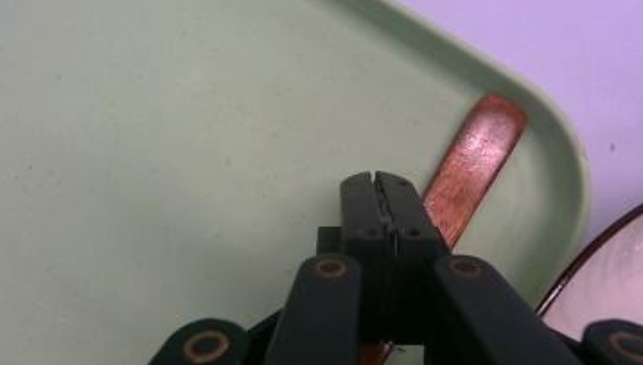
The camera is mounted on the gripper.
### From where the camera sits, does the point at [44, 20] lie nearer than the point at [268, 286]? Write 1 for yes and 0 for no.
0

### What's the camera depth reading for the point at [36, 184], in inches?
4.8

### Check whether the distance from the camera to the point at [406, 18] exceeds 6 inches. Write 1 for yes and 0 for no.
0

